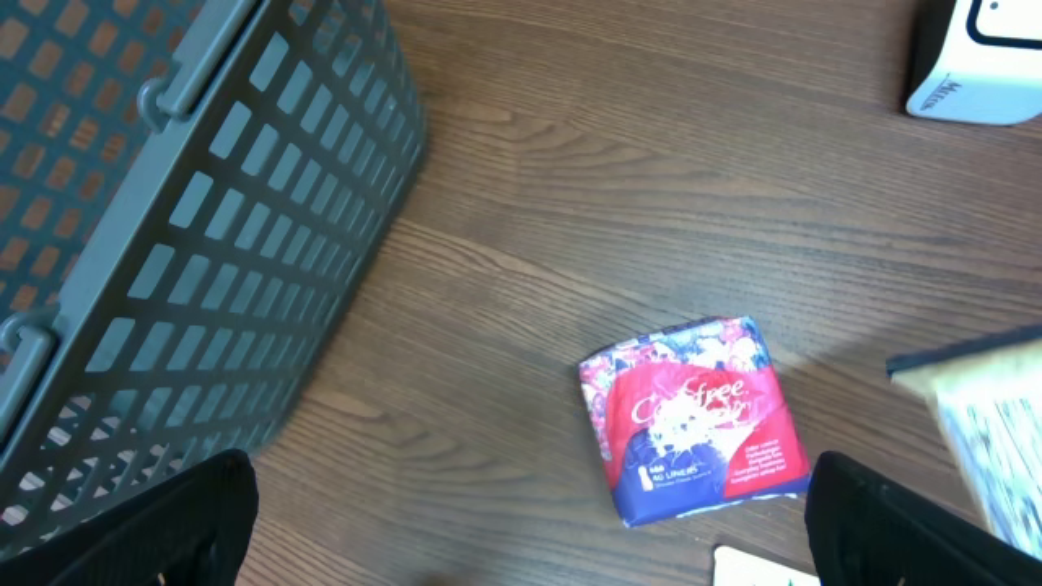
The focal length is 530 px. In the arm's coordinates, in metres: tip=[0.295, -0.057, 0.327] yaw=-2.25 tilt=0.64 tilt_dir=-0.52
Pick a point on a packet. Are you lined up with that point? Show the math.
Packet: pixel (704, 453)
Spot straight below the gripper: (569, 408)
Gap right in the picture ≈ 0.090 m
Gap up in the picture ≈ -0.026 m
Picture right, in the arm's axes = (cos(yaw), sin(yaw)) = (cos(-2.25), sin(-2.25)) = (-0.628, -0.778)
Picture up, in the arm's axes = (-sin(yaw), cos(yaw)) = (0.778, -0.628)
Move = gap right × picture right + gap up × picture up = 0.090 × (-0.628, -0.778) + (-0.026) × (0.778, -0.628) = (-0.077, -0.054) m
Target = tip + move = (0.295, -0.057) + (-0.077, -0.054) = (0.218, -0.111) m
Length of the move = √((-0.077)² + (-0.054)²) = 0.094 m
Lined up (within 0.02 m)? 0.094 ≥ 0.02, so no
